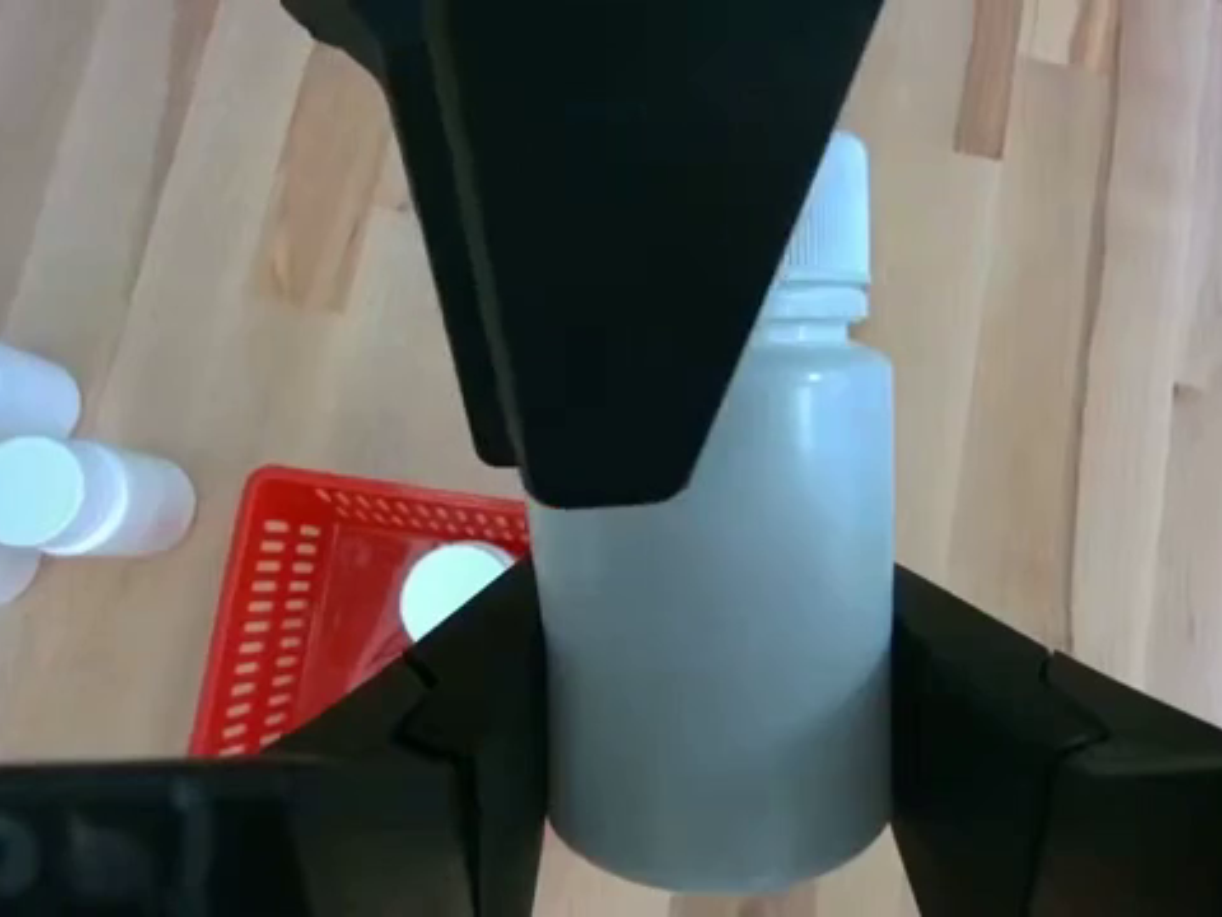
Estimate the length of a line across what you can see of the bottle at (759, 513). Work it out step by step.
Actual span ≈ 3.6 cm
Endpoints: (530, 513), (892, 513)
Span in the image = 892 - 530 = 362 px
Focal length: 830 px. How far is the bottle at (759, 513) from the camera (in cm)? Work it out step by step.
Distance from the camera = focal length · actual span / span in the image = 830 · 3.6 / 362 = 8.3 cm
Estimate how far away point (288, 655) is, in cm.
30.8
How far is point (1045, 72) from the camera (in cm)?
37.4
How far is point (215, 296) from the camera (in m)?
0.341
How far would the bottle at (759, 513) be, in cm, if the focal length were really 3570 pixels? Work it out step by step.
Distance from the camera = focal length · actual span / span in the image = 3570 · 3.6 / 362 = 35.5 cm
